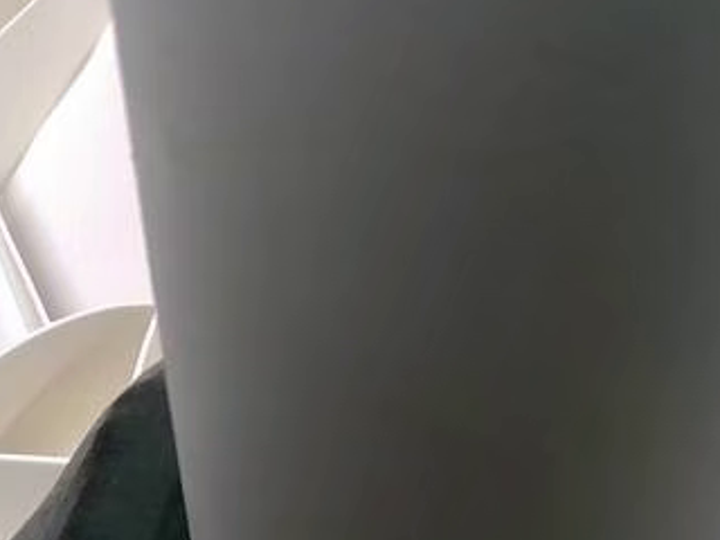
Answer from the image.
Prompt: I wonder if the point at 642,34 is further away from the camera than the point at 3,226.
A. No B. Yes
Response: A. No

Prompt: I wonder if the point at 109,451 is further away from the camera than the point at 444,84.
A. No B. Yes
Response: B. Yes

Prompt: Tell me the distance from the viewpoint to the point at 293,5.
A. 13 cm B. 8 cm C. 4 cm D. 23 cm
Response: C. 4 cm

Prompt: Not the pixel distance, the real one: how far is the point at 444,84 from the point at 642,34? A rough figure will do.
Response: 1 cm.

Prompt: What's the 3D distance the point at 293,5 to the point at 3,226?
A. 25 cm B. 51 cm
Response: A. 25 cm

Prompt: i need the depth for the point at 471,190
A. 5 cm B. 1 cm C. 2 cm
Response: A. 5 cm

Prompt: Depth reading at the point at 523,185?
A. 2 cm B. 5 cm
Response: B. 5 cm

